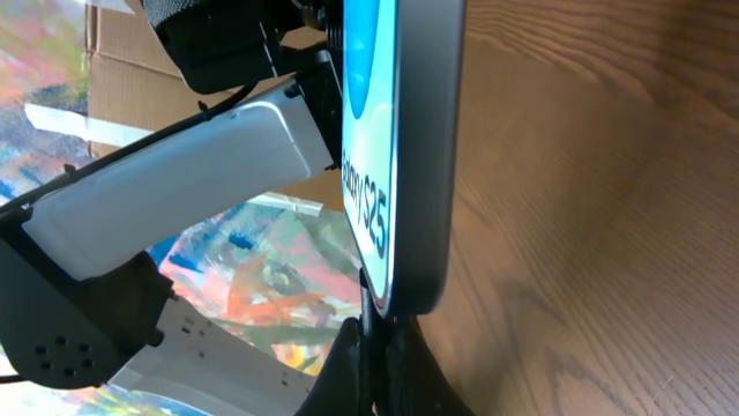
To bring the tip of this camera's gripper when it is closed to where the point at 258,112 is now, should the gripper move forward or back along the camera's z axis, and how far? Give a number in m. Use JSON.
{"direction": "forward", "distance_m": 0.121}

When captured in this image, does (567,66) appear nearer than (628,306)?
No

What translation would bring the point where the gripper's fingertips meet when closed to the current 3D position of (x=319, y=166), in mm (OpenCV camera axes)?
(-28, -59, 135)

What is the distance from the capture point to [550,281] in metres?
0.343

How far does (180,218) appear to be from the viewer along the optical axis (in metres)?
0.236

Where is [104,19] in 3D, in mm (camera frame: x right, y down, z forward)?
(-449, -321, 637)

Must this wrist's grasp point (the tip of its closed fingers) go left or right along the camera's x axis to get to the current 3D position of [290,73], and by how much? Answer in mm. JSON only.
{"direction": "left", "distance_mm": 44}

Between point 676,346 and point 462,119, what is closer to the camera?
point 676,346

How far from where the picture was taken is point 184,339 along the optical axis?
0.956 feet

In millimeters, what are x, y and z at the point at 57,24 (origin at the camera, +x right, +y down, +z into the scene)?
(-533, -313, 640)

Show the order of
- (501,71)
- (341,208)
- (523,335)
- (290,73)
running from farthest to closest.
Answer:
(341,208)
(501,71)
(523,335)
(290,73)

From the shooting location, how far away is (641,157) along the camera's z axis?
0.286 meters

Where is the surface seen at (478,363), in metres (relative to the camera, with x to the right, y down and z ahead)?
(0.124, 0.174, 0.412)

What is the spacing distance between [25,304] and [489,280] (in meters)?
0.401

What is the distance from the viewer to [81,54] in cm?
66.6

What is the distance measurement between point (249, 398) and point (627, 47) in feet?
1.429

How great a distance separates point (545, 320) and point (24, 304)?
1.271 ft

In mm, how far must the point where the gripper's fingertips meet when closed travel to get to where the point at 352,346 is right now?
18

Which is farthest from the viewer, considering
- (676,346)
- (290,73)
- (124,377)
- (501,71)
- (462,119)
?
(462,119)

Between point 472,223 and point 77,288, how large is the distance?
405 mm

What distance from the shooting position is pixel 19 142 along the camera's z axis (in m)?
0.735

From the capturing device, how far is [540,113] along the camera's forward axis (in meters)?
0.402

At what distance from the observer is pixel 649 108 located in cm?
28.8

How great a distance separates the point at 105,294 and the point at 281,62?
19.3cm

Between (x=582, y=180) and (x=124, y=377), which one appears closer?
(x=124, y=377)

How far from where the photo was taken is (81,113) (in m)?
0.718

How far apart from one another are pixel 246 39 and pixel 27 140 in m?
0.810
